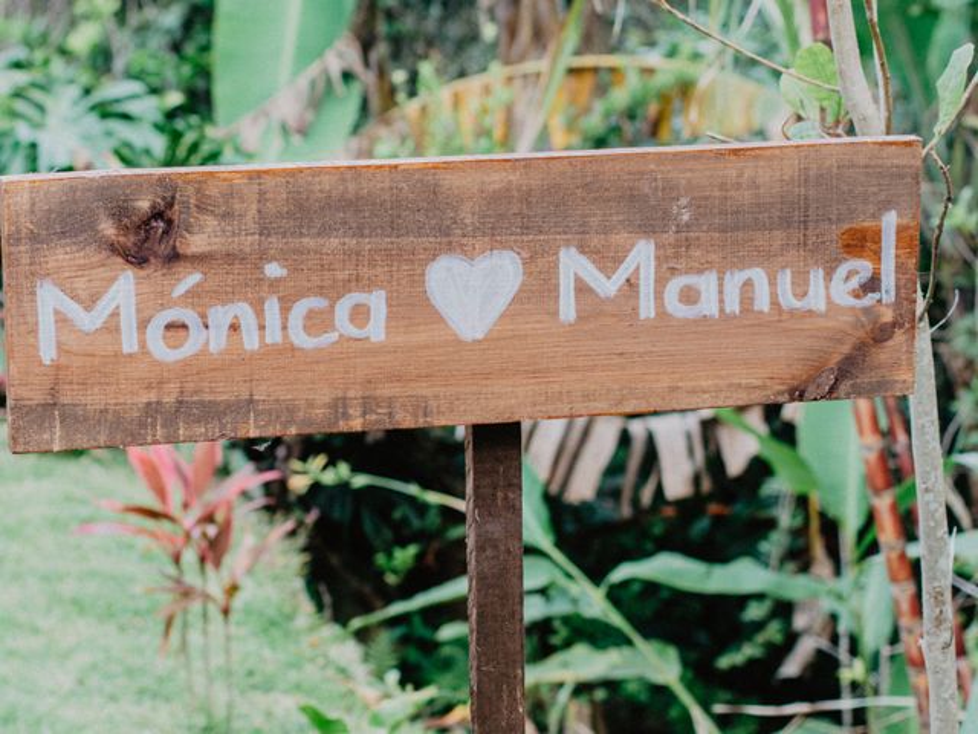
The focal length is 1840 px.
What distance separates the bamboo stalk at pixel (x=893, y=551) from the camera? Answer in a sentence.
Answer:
The depth is 1.82 m.
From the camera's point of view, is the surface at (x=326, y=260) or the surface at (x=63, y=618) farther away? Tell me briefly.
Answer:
The surface at (x=63, y=618), by depth.
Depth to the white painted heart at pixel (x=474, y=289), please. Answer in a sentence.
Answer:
It's about 1.33 m away.
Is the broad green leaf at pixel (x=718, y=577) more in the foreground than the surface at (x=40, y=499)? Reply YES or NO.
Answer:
YES
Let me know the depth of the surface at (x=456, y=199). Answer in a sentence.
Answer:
I'd estimate 1.32 m.
